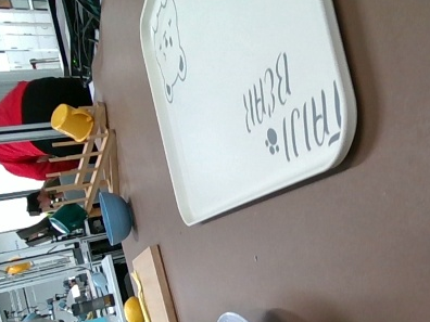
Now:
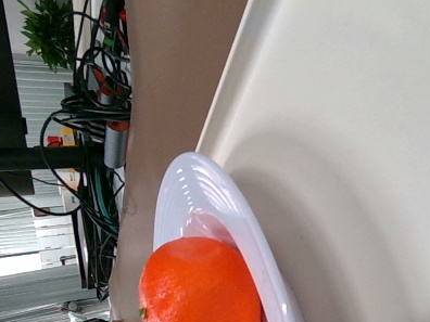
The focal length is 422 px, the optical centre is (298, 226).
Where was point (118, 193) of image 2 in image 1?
out of view
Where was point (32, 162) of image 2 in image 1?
out of view
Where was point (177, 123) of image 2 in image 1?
out of view
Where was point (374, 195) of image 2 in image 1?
out of view
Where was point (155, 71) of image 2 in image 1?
out of view
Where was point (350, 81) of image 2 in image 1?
out of view
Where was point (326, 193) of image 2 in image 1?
out of view
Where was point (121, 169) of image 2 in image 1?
out of view
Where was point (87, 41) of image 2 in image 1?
out of view
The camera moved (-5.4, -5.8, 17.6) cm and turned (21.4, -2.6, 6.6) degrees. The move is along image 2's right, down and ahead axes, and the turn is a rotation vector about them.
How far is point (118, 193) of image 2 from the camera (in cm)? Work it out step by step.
Match in image 1: out of view, so can't triangulate
Depth by eye ≈ 73.0 cm
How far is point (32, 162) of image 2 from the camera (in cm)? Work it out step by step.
Match in image 1: out of view, so can't triangulate
Depth by eye ≈ 76.6 cm
